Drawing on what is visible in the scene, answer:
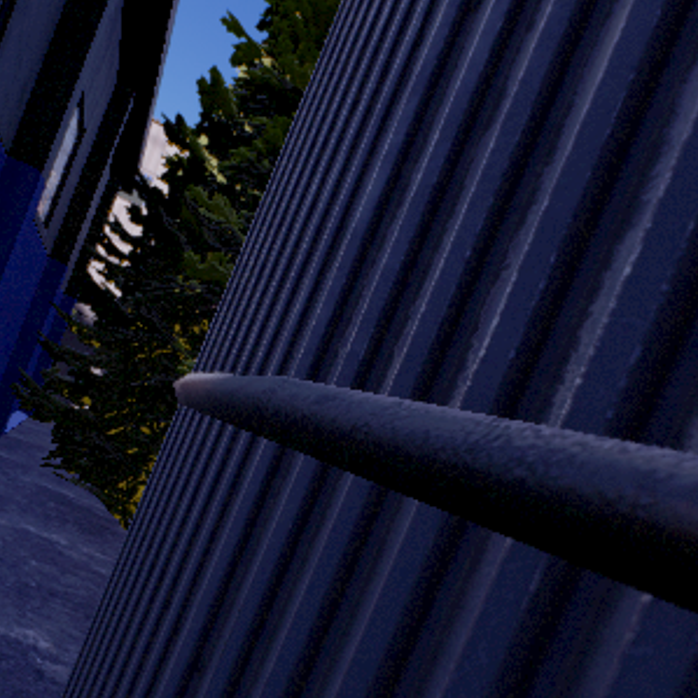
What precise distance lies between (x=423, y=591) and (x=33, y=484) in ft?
52.5

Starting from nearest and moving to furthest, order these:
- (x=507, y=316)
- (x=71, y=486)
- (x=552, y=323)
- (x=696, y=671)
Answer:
(x=696, y=671) → (x=552, y=323) → (x=507, y=316) → (x=71, y=486)

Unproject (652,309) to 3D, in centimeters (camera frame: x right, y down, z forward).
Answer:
(30, -3, 81)

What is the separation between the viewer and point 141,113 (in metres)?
22.9

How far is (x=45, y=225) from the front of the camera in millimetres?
18142

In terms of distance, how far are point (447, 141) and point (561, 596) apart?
2.82 feet

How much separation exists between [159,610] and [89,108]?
18.2 m

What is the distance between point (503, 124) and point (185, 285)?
13.5 m

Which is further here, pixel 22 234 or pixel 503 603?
pixel 22 234

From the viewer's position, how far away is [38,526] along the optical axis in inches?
457

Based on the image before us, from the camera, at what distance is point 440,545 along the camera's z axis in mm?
902

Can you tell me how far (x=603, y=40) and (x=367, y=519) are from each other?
70 cm

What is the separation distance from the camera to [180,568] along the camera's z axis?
1.67 metres

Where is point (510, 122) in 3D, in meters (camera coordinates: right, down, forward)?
(0.23, -0.31, 1.21)

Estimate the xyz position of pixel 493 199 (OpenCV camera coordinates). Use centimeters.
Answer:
(20, -20, 116)

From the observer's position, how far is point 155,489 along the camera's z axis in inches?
100

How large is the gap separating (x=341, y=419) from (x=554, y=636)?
520 mm

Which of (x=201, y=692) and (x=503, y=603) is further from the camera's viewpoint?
(x=201, y=692)

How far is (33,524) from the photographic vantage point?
38.1 feet

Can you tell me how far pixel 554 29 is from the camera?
123 cm

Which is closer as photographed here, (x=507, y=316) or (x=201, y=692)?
(x=507, y=316)

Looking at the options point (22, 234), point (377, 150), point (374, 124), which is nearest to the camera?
point (377, 150)

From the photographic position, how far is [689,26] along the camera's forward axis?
3.18 ft
